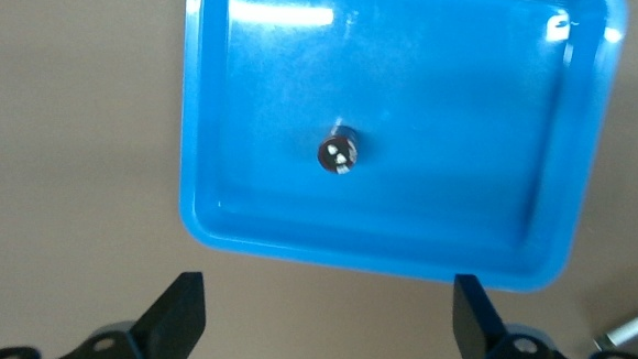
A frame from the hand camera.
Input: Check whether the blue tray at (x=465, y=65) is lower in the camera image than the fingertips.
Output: no
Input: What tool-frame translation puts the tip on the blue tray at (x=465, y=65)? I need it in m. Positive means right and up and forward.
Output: 0.102, 0.105, 0.203
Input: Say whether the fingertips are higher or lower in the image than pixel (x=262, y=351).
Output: higher
